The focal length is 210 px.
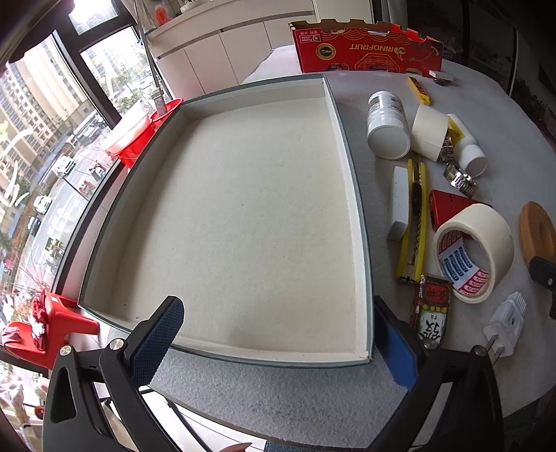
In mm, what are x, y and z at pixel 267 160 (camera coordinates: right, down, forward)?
(-5, -69, 182)

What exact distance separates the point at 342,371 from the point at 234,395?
0.065 metres

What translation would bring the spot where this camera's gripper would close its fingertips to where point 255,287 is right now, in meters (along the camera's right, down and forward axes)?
(-0.010, -0.004, 0.000)

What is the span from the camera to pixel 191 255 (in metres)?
0.151

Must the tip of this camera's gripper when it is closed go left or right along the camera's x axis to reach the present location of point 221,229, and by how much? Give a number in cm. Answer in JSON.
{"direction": "left", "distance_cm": 3.8}

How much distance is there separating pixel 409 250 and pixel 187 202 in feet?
0.585

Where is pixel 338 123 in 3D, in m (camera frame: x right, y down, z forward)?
(0.050, -0.087, 0.141)

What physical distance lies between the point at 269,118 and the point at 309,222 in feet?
0.493

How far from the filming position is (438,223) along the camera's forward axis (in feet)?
0.374

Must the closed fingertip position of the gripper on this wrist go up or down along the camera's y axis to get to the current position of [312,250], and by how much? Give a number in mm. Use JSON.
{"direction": "up", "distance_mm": 26}

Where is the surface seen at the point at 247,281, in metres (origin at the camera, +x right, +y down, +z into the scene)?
(-0.016, 0.028, 0.134)

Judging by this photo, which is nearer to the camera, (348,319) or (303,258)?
(348,319)

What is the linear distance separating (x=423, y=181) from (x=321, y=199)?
0.088 metres

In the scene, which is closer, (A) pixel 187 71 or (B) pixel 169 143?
(B) pixel 169 143

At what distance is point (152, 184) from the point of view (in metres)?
0.209

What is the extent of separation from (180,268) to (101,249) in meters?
0.086

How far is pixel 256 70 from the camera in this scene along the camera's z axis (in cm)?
34.7

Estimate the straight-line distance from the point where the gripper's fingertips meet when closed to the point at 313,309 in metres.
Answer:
0.028

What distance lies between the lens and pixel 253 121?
0.221 m

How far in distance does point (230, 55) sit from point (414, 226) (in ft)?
4.607

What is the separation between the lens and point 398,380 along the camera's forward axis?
61 mm

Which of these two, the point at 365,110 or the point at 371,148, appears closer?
the point at 371,148

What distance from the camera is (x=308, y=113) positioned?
0.686 ft

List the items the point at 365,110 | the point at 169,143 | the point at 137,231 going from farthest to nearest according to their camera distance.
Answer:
the point at 169,143
the point at 365,110
the point at 137,231

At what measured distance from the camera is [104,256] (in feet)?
0.490

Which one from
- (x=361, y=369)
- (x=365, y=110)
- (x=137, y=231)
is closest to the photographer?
(x=361, y=369)

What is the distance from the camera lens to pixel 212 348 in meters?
0.102
